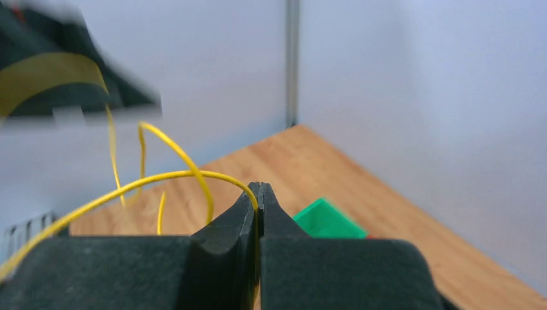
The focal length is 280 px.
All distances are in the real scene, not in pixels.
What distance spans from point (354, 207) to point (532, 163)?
1.086 feet

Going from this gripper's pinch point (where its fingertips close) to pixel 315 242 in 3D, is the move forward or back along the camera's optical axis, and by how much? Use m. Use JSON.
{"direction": "back", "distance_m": 0.116}

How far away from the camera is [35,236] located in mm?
624

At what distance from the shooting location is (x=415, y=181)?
63.5 cm

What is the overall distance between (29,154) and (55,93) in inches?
21.22

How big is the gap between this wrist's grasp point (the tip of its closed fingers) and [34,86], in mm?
169

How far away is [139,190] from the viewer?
28.14 inches

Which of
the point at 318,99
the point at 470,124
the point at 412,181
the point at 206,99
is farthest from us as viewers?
the point at 318,99

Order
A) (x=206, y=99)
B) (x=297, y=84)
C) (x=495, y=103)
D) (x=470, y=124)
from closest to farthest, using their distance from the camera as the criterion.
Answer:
(x=495, y=103)
(x=470, y=124)
(x=206, y=99)
(x=297, y=84)

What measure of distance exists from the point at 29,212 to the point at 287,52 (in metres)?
0.769

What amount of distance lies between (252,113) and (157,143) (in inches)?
11.57

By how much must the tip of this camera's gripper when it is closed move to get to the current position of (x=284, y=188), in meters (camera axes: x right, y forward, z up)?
(0.042, 0.569, -0.070)

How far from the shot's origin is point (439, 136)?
1.786ft

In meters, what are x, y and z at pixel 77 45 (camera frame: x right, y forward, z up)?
(-0.171, 0.242, 0.095)

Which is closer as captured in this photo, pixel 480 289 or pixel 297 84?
pixel 480 289

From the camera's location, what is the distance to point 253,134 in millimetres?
909

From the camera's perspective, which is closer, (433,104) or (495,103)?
(495,103)

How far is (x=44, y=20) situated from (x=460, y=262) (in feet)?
2.374

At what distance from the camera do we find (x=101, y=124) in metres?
0.634

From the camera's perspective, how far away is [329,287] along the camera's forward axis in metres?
0.030

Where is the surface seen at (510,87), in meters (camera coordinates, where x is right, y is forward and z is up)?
(0.368, 0.421, 0.101)

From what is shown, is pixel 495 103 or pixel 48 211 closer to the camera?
pixel 495 103

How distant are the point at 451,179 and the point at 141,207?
2.300ft

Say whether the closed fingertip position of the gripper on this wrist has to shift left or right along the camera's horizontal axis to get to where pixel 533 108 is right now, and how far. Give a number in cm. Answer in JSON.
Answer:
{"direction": "right", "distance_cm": 39.5}

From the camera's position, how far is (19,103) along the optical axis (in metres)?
0.183

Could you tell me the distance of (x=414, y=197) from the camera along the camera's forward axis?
65.4 centimetres

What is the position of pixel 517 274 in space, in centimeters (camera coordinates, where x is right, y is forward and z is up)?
(46.4, 51.8, -22.8)
